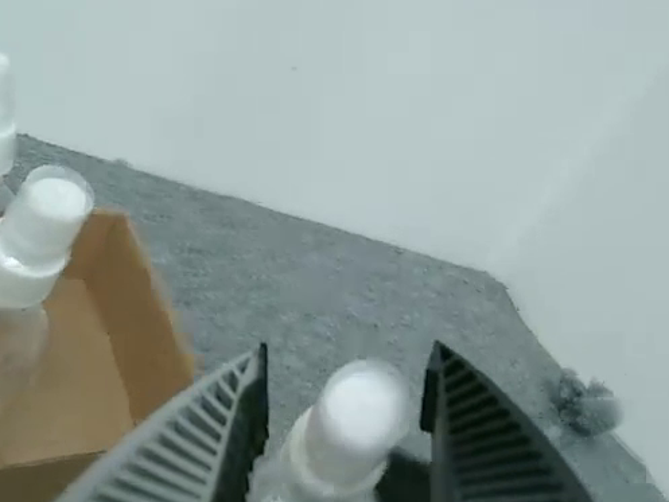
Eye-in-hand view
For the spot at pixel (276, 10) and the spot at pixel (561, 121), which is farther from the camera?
Of the pair the spot at pixel (276, 10) and the spot at pixel (561, 121), the one farther out is the spot at pixel (561, 121).
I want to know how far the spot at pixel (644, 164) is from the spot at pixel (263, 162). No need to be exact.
The vector from the spot at pixel (644, 164) to the spot at pixel (263, 162) has a length of 438 millimetres.
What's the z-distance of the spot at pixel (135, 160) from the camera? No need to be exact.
The distance between the lens and the spot at pixel (135, 160) is 581 millimetres.
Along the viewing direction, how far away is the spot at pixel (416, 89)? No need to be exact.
In camera coordinates, the spot at pixel (416, 89) has a depth of 632 millimetres.
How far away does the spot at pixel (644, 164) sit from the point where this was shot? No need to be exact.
In camera coordinates, the spot at pixel (644, 164) has a depth of 709 millimetres.
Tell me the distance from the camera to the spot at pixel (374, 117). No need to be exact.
Looking through the camera, the spot at pixel (374, 117) is about 639 millimetres away.
